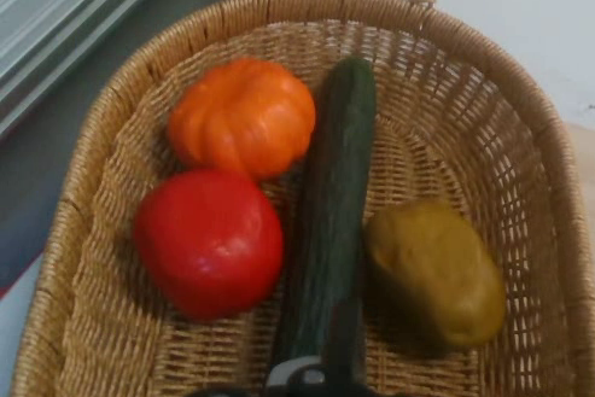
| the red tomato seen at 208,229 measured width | 6.9 cm |
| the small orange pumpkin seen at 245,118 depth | 39.5 cm |
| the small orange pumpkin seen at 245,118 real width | 7.5 cm |
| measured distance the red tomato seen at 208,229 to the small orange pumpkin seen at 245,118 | 6.9 cm |
